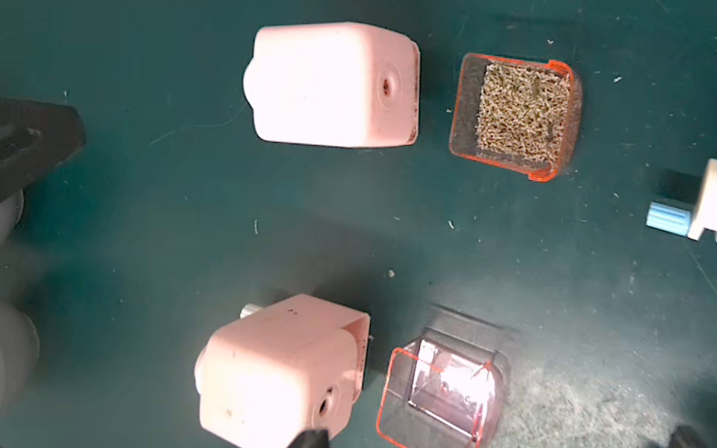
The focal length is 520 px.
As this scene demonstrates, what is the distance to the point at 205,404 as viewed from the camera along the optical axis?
306mm

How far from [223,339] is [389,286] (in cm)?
9.6

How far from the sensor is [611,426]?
0.883 ft

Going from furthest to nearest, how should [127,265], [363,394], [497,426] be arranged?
[127,265] → [363,394] → [497,426]

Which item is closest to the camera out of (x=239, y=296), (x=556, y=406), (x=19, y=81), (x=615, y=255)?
(x=615, y=255)

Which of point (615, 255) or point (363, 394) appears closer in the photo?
point (615, 255)

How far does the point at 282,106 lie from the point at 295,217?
108 millimetres

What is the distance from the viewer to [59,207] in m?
0.491

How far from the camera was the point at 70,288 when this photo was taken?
19.39 inches

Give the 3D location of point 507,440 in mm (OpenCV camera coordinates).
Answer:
(88, 116, 302)

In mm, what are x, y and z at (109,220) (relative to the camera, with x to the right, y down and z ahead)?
(-185, -6, 460)

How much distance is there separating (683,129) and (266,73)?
0.212 meters

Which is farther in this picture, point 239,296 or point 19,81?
point 19,81

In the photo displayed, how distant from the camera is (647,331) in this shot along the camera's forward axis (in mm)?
253

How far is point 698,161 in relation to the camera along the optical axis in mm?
230

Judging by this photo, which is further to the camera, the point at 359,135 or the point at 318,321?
the point at 318,321

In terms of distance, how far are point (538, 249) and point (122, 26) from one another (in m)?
0.350

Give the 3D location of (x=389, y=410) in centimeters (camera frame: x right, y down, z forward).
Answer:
(2.3, 10.7, 34.3)

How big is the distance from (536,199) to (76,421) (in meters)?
0.421

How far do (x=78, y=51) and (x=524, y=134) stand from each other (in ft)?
1.210

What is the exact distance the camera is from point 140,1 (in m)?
0.421

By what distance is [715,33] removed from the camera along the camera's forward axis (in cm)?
21.8

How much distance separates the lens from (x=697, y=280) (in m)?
0.237
